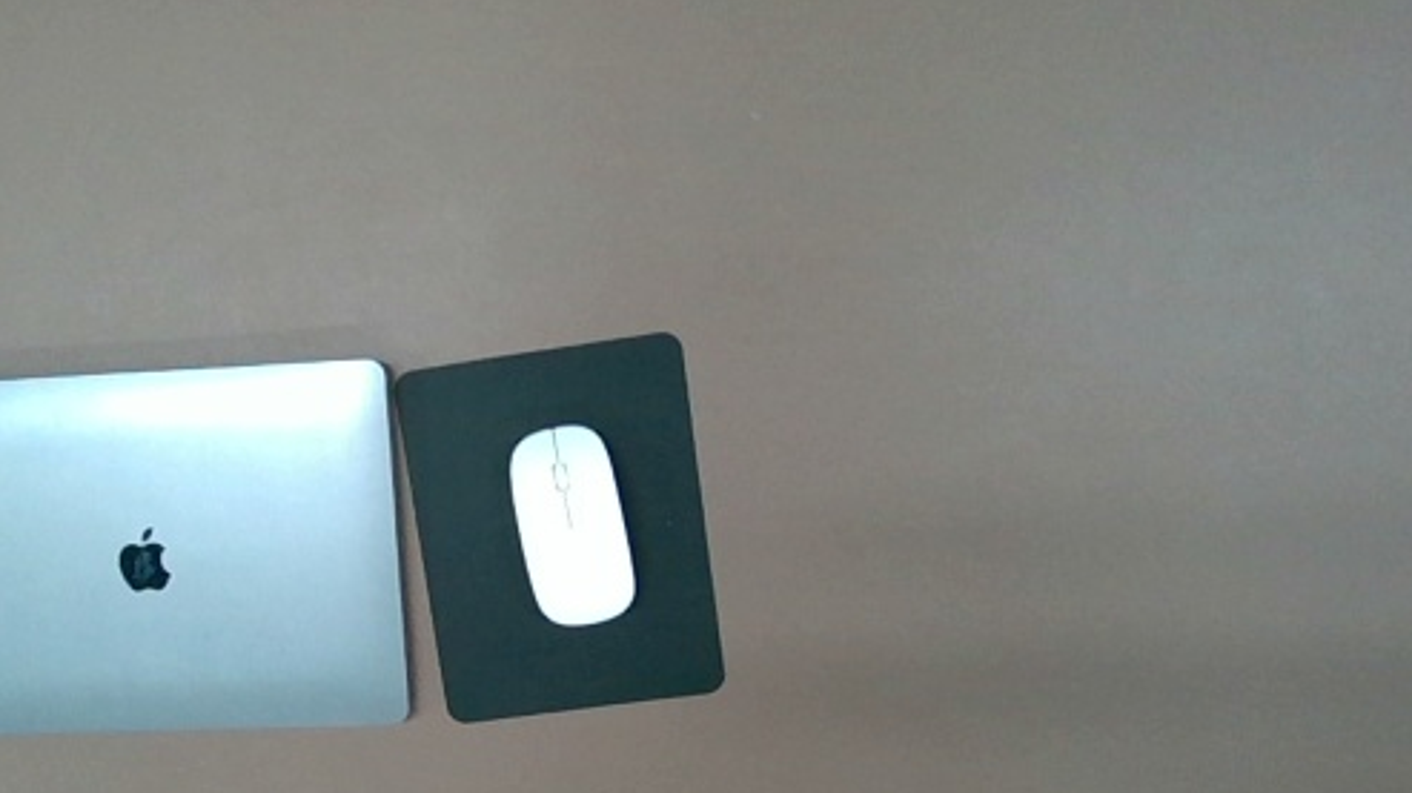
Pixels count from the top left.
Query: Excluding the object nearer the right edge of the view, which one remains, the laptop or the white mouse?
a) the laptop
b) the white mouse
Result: a
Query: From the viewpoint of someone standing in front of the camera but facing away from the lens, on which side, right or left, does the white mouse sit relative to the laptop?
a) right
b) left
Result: a
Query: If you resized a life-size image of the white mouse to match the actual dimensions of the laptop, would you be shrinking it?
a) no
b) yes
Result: a
